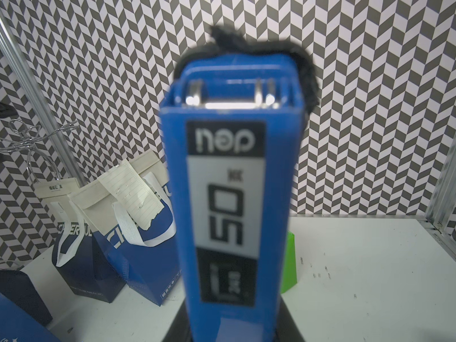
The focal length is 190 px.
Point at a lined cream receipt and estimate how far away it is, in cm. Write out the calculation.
Location: (120, 179)
Opposite edges: (111, 168), (154, 217)
Size in the image = √((154 − 111)² + (217 − 168)²) = 65 px
Real size ≈ 13.4 cm
Depth = focal length × real size ÷ size in the image = 190 × 13.4 ÷ 65 = 39.2 cm
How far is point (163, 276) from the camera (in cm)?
41.4
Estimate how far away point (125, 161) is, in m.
0.42
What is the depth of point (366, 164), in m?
0.49
